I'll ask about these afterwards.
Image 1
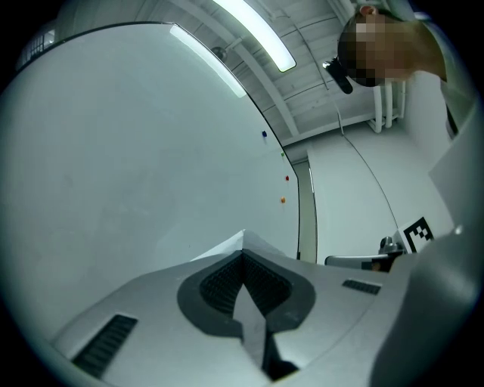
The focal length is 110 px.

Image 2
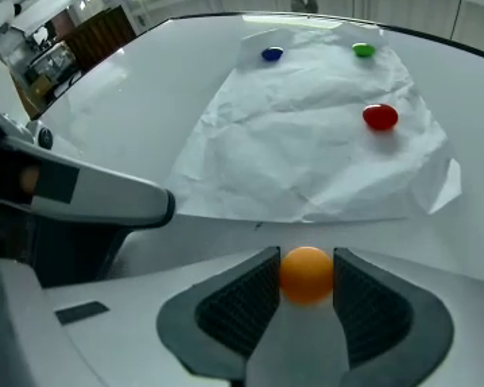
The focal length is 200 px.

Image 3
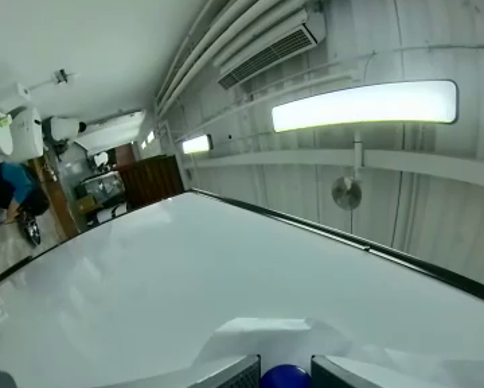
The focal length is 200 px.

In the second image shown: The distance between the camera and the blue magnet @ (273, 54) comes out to 9 inches.
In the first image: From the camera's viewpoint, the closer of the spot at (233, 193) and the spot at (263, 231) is the spot at (233, 193).
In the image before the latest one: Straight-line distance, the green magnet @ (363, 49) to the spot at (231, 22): 14 inches.
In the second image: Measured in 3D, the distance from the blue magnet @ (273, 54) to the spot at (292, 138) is 6 inches.
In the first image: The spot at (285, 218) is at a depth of 20 inches.
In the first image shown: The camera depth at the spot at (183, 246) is 6 inches.
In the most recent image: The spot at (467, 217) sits 29 inches from the camera.
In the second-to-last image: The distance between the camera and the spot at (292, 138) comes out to 6 inches.
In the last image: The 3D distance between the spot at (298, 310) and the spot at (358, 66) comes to 63 inches.
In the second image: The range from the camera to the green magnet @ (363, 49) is 7 inches.
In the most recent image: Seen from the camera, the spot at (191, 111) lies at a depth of 155 inches.
